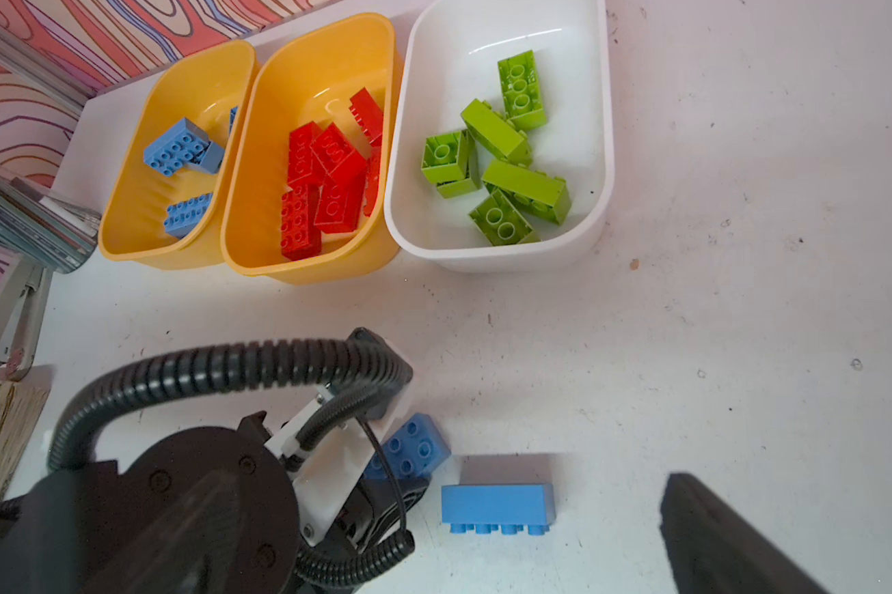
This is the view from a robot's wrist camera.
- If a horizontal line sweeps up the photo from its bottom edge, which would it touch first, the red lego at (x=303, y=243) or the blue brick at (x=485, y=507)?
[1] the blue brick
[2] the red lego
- [1]
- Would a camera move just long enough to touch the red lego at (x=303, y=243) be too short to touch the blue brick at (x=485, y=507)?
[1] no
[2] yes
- [1]
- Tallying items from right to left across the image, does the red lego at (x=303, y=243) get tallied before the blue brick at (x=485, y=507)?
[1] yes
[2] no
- [2]
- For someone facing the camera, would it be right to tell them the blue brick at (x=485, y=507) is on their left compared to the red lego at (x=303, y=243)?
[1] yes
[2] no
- [1]
